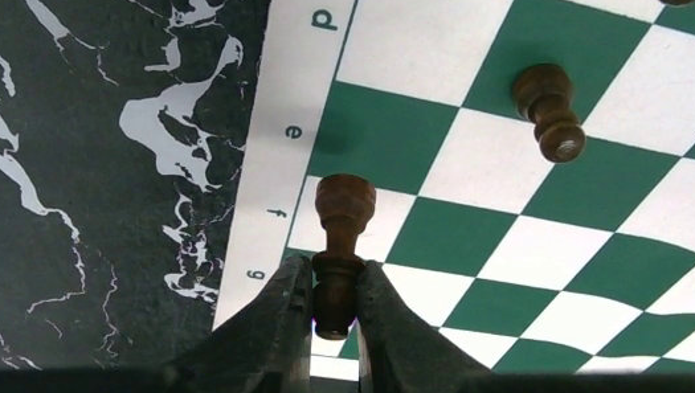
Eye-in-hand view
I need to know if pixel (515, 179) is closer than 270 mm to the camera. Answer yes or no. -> yes
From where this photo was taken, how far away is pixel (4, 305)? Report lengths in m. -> Somewhere near 0.237 m.
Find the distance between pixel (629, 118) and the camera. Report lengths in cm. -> Looks like 16.5 cm.
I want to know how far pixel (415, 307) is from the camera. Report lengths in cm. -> Pixel (415, 307) sits about 23.6 cm away.
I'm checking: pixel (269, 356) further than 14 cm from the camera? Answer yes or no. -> no
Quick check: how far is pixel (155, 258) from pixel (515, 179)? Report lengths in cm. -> It comes to 13.2 cm.
